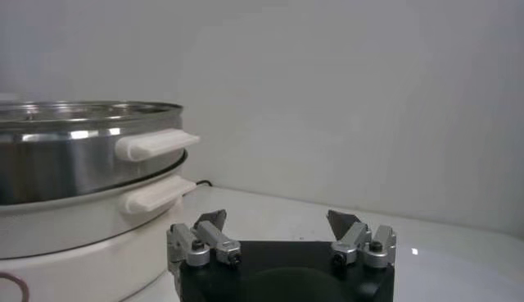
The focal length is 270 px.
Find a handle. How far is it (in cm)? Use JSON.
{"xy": [141, 147], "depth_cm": 26.8}
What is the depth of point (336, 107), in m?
0.56
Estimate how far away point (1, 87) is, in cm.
94.4
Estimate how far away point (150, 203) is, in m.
0.28
